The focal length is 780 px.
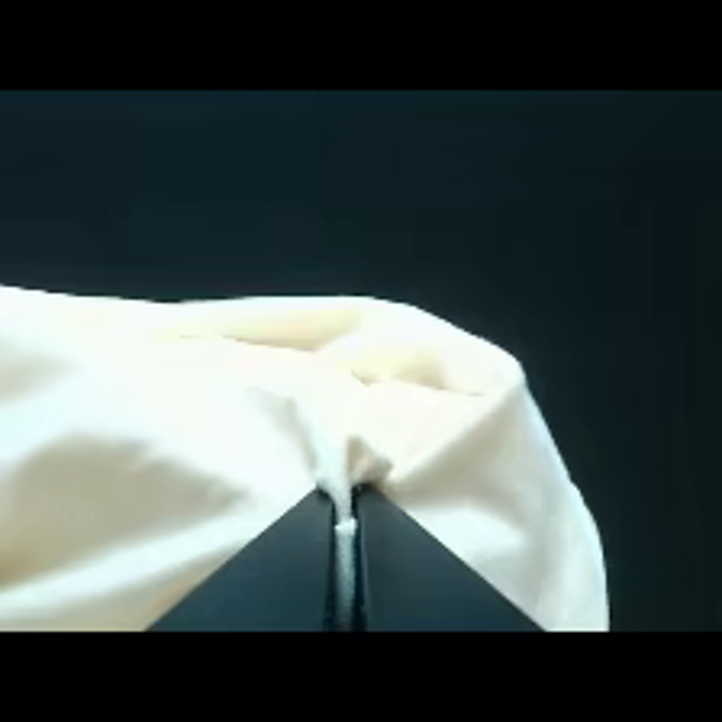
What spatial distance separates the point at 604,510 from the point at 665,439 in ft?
0.095

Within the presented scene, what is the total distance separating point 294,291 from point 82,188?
0.284ft

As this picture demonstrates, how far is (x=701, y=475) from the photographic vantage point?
237 millimetres

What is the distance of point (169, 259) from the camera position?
0.272 m

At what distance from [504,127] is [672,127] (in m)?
0.052

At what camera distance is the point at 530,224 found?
252 mm

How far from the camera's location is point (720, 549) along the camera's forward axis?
0.768ft

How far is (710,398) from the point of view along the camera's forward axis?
0.240 metres

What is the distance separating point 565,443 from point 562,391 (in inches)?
0.65

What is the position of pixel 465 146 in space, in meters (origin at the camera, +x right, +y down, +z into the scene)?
(0.043, -0.076, 0.258)

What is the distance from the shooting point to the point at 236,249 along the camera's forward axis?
10.63 inches

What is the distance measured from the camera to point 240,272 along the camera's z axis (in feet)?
0.876

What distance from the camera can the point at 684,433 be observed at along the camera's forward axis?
0.239 meters

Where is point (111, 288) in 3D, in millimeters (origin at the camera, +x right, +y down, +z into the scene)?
(-79, -30, 273)

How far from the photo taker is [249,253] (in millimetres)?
269

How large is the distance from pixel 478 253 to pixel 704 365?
0.079 meters

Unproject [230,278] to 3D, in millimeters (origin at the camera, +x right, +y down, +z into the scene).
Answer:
(-37, -33, 267)
